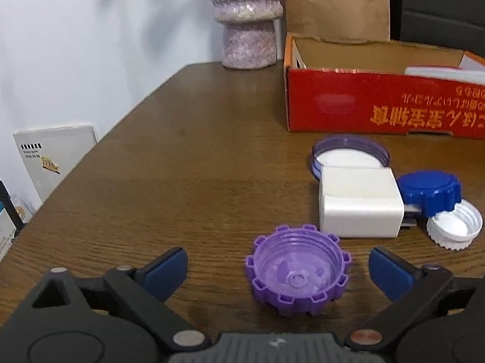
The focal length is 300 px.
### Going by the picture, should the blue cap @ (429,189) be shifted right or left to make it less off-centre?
left

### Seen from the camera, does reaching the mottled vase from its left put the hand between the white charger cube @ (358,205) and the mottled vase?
no

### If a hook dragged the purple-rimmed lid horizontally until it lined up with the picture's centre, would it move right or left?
left

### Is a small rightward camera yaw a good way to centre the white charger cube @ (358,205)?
yes

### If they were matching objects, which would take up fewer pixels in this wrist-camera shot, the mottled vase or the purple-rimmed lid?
the mottled vase

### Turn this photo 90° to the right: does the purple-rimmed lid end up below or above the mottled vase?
below

